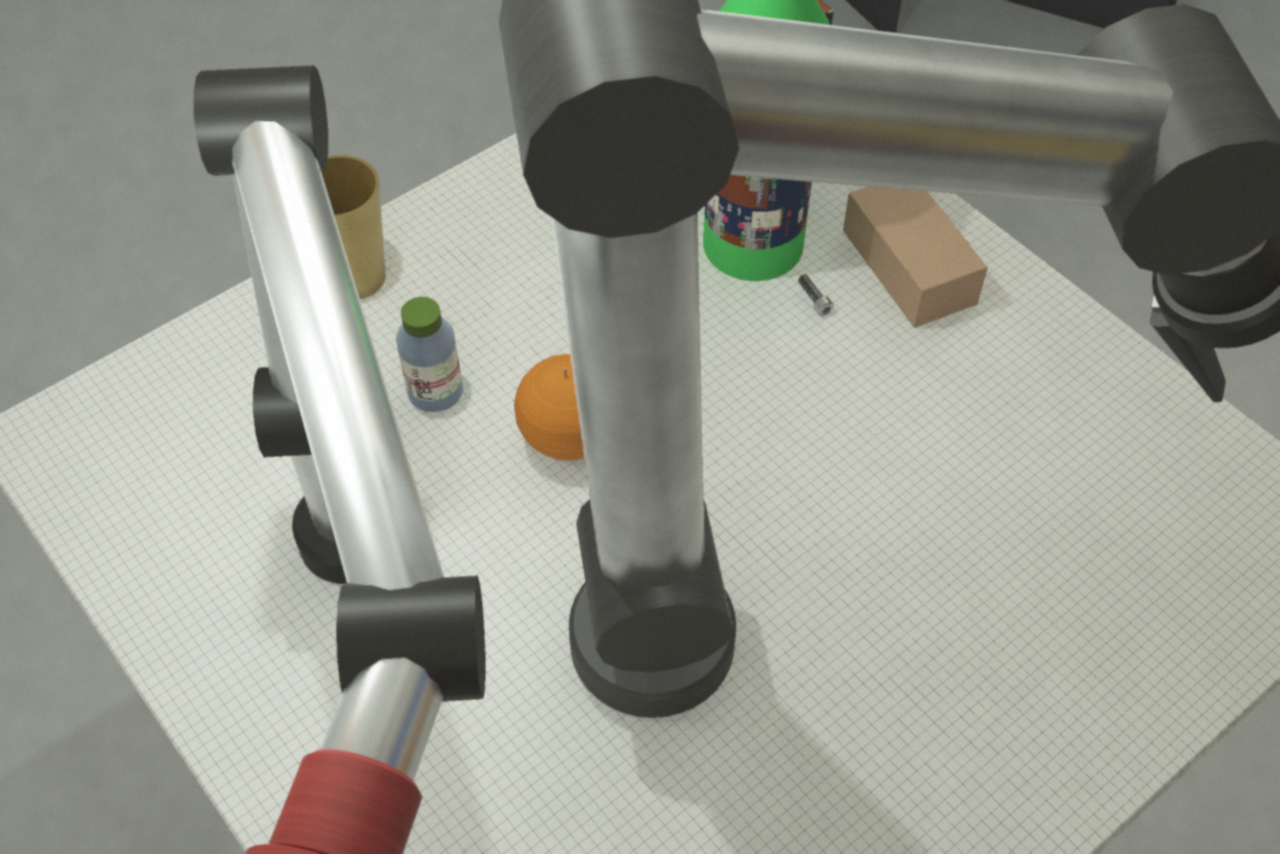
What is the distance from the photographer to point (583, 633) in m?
1.027

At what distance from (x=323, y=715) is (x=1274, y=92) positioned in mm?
1922

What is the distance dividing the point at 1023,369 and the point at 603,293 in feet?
1.987

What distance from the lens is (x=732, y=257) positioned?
124.7 centimetres

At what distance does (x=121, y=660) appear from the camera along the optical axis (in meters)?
1.055

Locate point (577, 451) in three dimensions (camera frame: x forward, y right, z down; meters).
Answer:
(1.117, -0.047, 0.019)

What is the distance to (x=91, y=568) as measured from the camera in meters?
1.100

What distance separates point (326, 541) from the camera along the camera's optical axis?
3.517ft

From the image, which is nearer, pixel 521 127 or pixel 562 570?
pixel 521 127

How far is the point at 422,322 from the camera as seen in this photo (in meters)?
1.112

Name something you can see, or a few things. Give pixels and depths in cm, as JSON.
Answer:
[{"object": "bottle", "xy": [428, 356], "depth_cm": 112.8}, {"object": "bolt", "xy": [816, 296], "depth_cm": 123.8}]

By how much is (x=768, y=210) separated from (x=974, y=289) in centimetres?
18.7

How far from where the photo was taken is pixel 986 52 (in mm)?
670

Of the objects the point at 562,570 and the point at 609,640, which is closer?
the point at 609,640

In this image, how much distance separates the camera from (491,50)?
2390mm

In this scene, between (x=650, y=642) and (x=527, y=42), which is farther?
(x=650, y=642)

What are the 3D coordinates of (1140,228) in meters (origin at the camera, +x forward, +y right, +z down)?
(0.706, 0.239, -0.095)

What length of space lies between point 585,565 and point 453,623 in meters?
0.281
